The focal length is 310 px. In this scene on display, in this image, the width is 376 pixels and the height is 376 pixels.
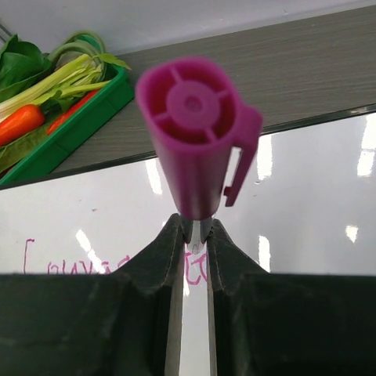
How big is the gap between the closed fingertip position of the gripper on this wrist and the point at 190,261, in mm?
104

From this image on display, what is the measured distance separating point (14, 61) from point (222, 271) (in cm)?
60.6

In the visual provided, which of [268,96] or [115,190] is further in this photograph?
[268,96]

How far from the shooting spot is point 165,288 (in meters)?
0.065

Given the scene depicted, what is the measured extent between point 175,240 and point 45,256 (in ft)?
0.804

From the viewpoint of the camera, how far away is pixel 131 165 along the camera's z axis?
0.847 ft

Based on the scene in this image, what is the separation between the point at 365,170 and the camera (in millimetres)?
188

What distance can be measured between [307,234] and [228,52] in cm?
42.7

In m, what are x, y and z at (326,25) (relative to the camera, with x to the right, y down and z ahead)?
(0.218, -0.253, 0.466)

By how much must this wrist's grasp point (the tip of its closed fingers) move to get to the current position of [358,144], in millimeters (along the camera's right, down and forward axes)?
(104, -45, 39)

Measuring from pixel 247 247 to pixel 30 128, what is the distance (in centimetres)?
49.6

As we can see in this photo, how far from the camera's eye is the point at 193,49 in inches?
22.82

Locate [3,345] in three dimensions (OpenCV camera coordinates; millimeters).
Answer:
(-18, 16, 31)

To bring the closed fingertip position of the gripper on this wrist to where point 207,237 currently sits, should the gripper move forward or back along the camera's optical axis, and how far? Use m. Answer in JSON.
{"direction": "back", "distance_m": 0.032}

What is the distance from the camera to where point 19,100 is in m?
0.568

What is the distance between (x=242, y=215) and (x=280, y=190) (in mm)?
33

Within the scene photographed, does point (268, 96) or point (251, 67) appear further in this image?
point (251, 67)

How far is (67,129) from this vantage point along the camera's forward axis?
0.547 m

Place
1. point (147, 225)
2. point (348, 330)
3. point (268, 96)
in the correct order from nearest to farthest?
point (348, 330) → point (147, 225) → point (268, 96)

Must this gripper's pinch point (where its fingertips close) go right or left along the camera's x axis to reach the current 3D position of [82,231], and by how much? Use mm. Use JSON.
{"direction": "left", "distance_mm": 102}

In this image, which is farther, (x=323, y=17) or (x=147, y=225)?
(x=323, y=17)

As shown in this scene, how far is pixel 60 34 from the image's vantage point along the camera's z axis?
28.71 inches

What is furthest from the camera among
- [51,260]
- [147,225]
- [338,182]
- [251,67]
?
[251,67]

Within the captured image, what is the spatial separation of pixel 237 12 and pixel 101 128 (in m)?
0.332

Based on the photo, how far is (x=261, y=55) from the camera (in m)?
0.498

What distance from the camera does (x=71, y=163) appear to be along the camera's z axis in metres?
0.588

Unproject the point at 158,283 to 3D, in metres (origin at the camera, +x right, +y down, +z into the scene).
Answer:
(-0.007, 0.022, 0.071)
